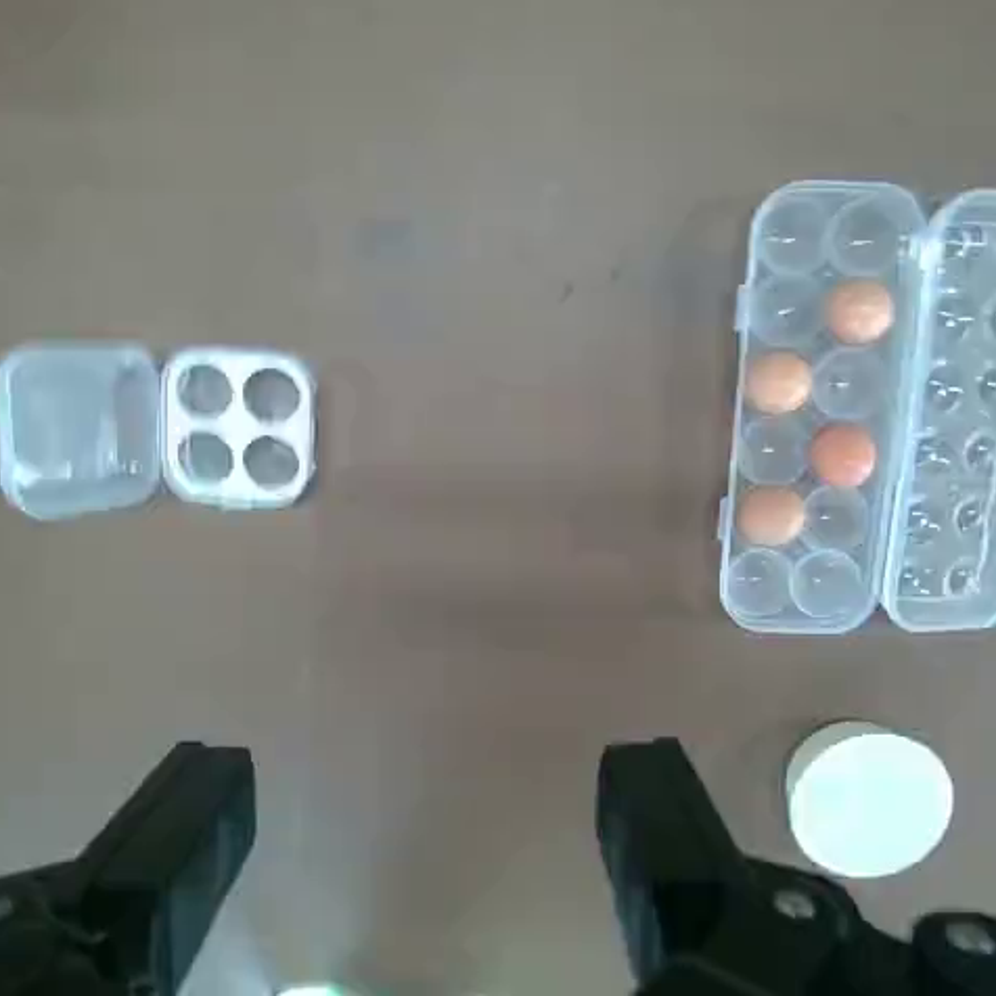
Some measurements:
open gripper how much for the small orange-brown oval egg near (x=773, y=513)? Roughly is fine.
4cm
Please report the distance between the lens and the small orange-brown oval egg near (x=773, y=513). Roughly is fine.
55cm
